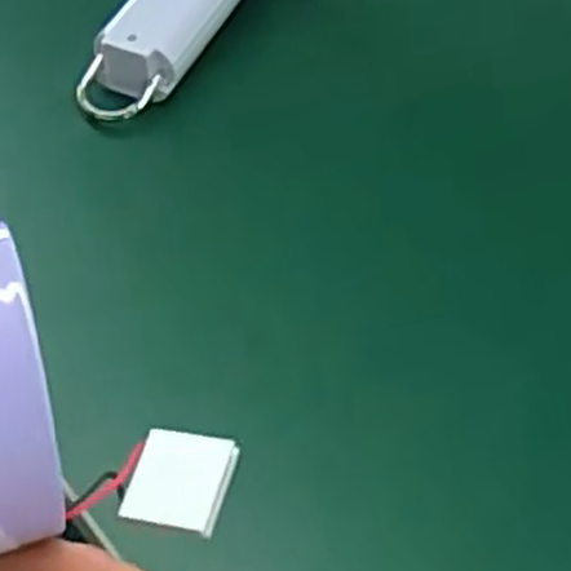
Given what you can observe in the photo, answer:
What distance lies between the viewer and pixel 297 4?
0.505 meters

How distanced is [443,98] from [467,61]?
0.026 m

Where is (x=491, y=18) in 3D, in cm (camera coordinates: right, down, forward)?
(11.7, -15.1, 54.0)

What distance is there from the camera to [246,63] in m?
0.470

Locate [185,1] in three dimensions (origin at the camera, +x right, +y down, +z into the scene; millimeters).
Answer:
(-47, -133, 450)

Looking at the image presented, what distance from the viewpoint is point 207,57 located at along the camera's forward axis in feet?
1.482

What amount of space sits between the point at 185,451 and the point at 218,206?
0.302 metres

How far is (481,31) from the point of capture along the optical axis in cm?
54.0

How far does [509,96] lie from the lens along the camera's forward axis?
533mm

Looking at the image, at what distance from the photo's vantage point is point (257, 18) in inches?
18.95

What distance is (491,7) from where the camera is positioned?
0.542 m

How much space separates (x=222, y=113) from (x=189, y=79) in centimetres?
2.5

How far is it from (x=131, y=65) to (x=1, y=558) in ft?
0.899

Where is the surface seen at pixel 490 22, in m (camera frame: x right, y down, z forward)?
(0.116, -0.149, 0.542)

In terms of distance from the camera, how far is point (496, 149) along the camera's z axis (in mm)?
528

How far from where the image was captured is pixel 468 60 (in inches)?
21.12
